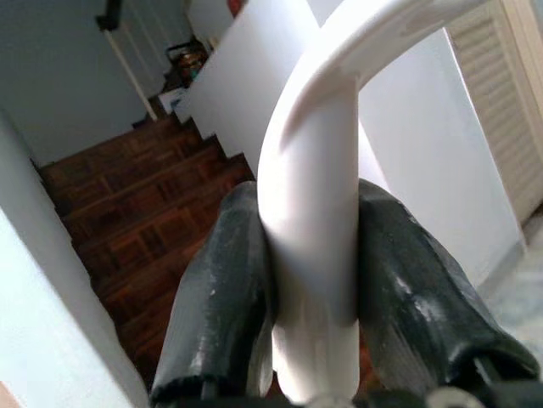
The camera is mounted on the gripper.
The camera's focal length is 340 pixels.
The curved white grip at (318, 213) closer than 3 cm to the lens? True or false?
False.

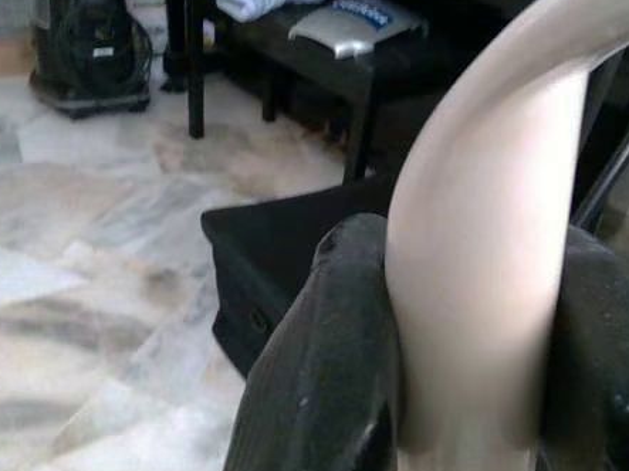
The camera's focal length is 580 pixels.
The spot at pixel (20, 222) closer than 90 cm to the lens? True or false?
False.

